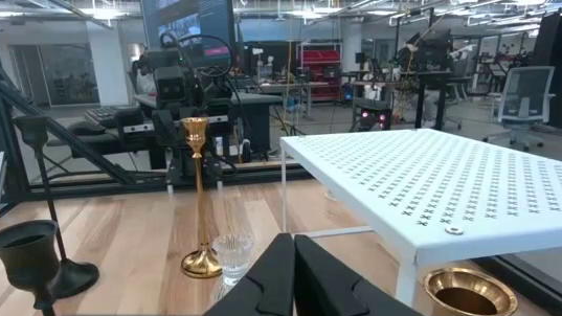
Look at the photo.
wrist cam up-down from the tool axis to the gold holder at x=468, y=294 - 33mm down
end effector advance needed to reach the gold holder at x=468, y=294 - 19mm
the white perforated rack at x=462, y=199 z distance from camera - 236mm
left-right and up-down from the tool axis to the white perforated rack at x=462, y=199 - 129mm to the right; 33mm down
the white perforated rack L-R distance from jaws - 129mm to the right
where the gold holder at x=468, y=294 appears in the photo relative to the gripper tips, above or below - below
